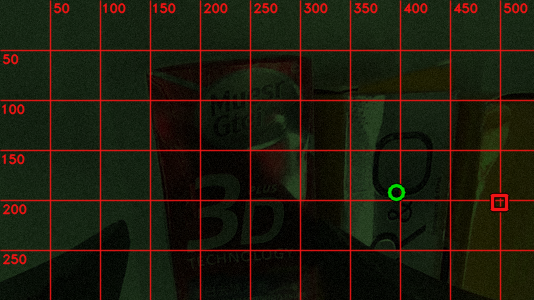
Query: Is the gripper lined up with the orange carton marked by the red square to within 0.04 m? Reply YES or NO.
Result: NO
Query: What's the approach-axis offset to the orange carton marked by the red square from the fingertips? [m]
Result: 0.006 m
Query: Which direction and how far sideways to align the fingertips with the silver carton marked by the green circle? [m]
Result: 0.065 m right
